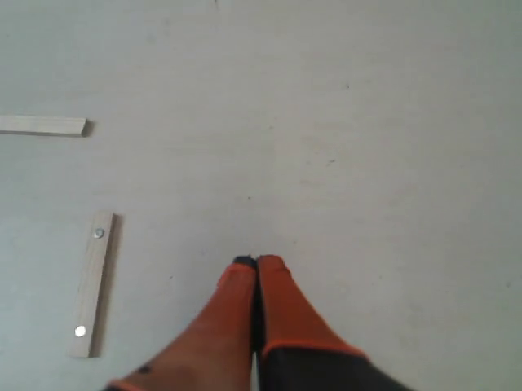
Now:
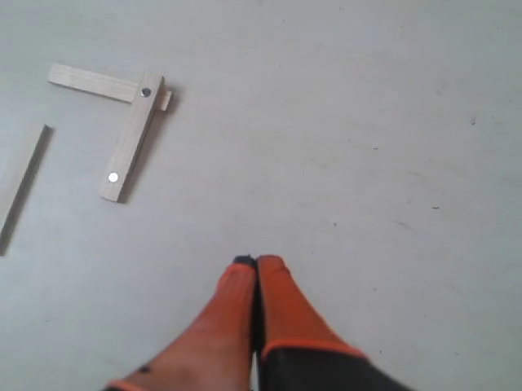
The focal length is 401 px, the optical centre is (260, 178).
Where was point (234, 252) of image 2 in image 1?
[166, 244]
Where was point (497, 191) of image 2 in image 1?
[386, 129]
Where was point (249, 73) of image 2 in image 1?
[155, 91]
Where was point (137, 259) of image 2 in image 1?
[78, 275]
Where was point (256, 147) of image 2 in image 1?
[171, 149]
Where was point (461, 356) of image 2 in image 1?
[387, 278]
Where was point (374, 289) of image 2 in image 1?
[298, 241]
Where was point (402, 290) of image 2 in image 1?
[322, 235]
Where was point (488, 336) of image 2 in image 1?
[408, 253]
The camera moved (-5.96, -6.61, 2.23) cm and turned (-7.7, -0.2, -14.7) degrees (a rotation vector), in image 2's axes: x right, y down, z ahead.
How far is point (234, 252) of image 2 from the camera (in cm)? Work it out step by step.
Match in image 1: (166, 244)
Lens distortion: small
Without the rotation = (166, 244) rotated by (7.7, 0.2, 14.7) degrees = (162, 165)
Disparity in y = 165 - 252 = -87 px
Pixels from centre = 165 - 178 = -13 px
Depth = (focal length * move down - pixels from centre * move ahead) / disparity = (401 * (-6.61) - (-13) * 2.23) / (-87) = (-2650.61 - (-28.99)) / (-87) = -2621.62 / (-87) = 30.1 cm
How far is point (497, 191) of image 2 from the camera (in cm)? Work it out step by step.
Match in image 1: (386, 129)
Lens distortion: small
Without the rotation = (386, 129) rotated by (7.7, 0.2, 14.7) degrees = (406, 109)
Disparity in x = 406 - 497 = -91 px
Pixels from centre = 406 - 260 = 146 px
Depth = (focal length * move right - pixels from centre * move ahead) / disparity = (401 * (-5.96) - 146 * 2.23) / (-91) = (-2389.96 - 325.58) / (-91) = -2715.54 / (-91) = 29.8 cm
